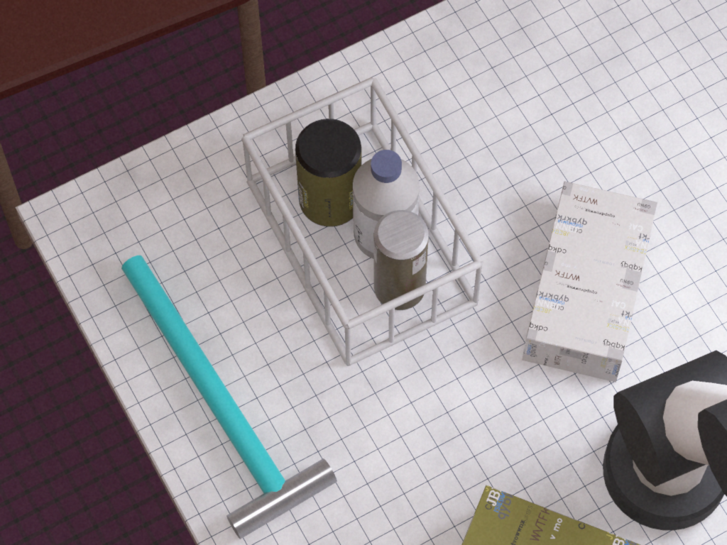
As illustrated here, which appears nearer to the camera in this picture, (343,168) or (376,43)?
(343,168)

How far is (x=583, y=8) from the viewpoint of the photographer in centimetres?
229.7

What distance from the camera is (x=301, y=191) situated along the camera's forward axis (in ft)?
7.046

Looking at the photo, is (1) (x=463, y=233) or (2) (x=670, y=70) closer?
(1) (x=463, y=233)

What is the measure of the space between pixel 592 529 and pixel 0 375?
125.2cm

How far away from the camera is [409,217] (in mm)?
2046

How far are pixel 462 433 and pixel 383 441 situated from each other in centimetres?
7.9

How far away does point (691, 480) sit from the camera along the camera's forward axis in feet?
6.569

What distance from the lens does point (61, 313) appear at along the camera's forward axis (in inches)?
119.64

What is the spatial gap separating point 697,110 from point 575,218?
0.218 metres

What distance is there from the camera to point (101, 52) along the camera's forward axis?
8.837 ft

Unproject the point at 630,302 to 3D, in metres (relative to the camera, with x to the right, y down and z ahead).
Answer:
(0.265, 0.030, 2.090)

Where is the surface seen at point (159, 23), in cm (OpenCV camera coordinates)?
(-26.2, -31.9, 270.4)

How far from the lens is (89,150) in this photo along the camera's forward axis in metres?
3.146

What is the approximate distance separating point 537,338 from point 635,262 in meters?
0.130

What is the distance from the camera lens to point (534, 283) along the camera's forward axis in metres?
2.164
